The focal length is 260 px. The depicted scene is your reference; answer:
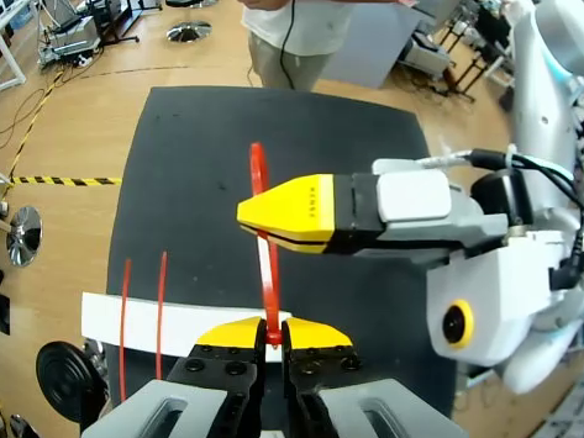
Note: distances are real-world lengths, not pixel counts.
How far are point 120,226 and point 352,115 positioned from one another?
54.3 centimetres

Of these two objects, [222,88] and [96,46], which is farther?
[96,46]

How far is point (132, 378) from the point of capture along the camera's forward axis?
31.4 cm

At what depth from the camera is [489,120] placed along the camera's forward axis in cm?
205.1

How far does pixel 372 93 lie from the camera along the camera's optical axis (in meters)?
1.730

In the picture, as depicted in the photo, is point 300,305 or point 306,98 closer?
point 300,305

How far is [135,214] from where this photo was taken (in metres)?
0.403

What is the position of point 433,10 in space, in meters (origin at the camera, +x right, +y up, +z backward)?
(0.872, 1.212, -1.002)

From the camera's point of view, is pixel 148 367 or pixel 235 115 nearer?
pixel 148 367

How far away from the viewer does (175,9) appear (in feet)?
5.778

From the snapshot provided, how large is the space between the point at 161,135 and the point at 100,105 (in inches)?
56.23

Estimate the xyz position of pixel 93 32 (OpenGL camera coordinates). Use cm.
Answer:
(-161.6, 152.1, -125.0)

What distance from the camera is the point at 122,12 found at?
1491 millimetres

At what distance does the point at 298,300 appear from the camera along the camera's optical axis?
415 mm

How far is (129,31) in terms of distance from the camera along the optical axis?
1.559m

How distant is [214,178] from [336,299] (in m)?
0.302

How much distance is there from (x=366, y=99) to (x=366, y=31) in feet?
1.737
